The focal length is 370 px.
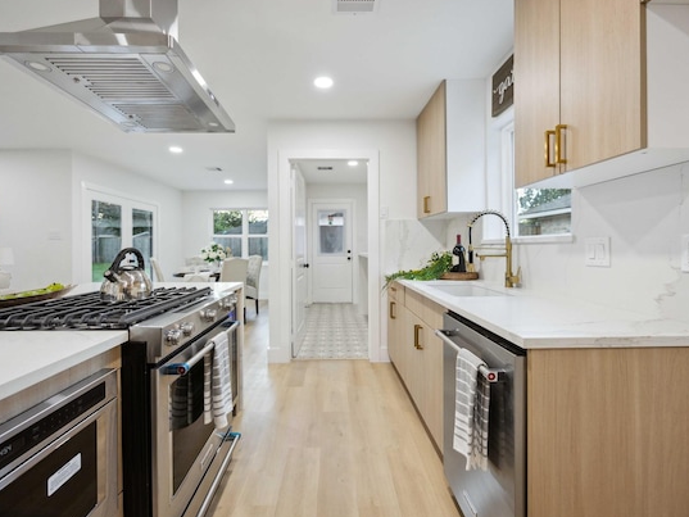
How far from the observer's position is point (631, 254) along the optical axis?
4.62 ft

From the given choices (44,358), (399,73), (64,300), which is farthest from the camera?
(399,73)

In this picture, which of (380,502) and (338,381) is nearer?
(380,502)

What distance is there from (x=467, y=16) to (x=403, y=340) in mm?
2128

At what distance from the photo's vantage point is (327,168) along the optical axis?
5.50 metres

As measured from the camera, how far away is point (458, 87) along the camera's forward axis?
282 cm

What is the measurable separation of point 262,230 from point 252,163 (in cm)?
292

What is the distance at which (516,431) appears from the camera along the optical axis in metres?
1.04

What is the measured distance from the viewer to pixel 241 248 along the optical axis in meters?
8.42

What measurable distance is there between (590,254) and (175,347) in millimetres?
1697

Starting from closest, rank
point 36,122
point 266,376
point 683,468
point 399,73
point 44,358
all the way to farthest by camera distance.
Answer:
point 44,358 → point 683,468 → point 399,73 → point 266,376 → point 36,122

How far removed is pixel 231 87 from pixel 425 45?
1514 millimetres

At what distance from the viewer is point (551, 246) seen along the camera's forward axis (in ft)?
6.32

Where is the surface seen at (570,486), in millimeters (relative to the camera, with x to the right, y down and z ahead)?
(602, 609, 1016)

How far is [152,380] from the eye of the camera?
113 centimetres

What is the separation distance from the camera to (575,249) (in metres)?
1.74

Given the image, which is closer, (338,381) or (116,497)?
(116,497)

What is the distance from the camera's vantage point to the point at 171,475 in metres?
1.22

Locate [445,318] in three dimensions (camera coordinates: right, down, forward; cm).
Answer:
(45, 27, 169)

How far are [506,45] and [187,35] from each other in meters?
1.96

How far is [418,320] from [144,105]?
1.87m

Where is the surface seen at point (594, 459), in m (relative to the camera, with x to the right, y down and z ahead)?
(0.66, 0.53, 1.01)

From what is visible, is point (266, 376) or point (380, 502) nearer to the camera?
point (380, 502)
